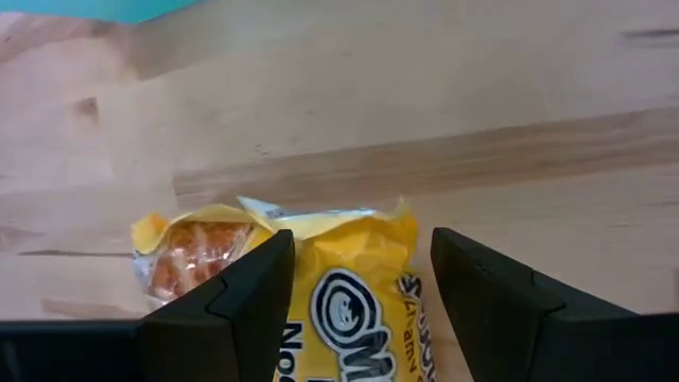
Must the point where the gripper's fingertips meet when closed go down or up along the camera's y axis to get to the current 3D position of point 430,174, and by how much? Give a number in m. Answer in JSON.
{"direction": "up", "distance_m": 0.024}

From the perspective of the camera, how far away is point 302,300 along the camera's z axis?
9.8 centimetres

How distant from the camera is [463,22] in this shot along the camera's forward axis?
102 mm

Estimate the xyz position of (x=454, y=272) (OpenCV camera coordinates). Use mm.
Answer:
(33, 23, 98)

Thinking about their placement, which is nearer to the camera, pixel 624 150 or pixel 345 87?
pixel 624 150

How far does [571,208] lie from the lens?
0.10m

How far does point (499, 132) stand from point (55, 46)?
0.724ft

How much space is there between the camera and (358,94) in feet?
0.39

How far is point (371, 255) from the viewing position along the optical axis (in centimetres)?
9.6

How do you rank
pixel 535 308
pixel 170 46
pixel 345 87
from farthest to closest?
pixel 170 46, pixel 345 87, pixel 535 308

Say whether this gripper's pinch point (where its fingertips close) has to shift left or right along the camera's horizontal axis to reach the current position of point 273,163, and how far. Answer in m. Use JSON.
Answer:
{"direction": "left", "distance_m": 0.037}

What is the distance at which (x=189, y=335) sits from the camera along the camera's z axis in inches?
1.72

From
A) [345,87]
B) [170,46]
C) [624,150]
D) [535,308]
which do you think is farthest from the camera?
[170,46]

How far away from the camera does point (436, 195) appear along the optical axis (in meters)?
0.12

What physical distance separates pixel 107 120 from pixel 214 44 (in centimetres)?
8.1

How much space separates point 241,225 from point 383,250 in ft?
0.16

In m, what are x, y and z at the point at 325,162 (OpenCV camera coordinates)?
(-0.005, -0.010, 0.130)

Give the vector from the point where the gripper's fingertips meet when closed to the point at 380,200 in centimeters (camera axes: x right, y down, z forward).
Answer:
(0.5, -1.5, 1.5)

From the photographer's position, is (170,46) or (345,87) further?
(170,46)

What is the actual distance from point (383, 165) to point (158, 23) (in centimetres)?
11.7

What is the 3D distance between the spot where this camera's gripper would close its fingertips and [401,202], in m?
0.02

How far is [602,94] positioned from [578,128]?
0.01 meters

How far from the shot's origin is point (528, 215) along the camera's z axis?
106mm

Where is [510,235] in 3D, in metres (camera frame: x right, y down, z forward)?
(0.055, 0.014, 0.109)

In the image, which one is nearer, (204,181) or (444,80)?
(444,80)

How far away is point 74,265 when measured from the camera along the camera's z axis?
21.6 cm

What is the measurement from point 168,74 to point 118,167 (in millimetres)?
62
